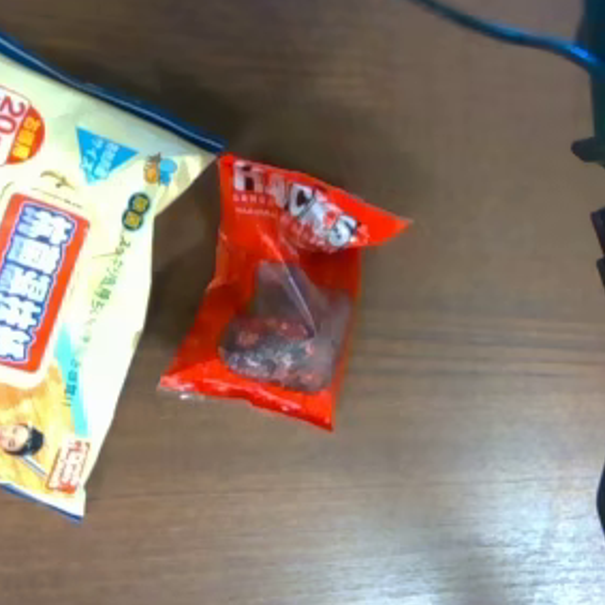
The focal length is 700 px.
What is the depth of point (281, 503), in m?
0.410
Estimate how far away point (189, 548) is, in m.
0.396
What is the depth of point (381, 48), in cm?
43.2
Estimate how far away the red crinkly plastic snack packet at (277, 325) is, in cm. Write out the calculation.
Actual size ≈ 12.4 cm
Edges: (256, 405), (317, 180)
Size in the image = √((317 − 256)² + (405 − 180)²) = 233 px
Distance from the camera = focal length × actual size / size in the image = 700 × 12.4 / 233 = 37.3 cm
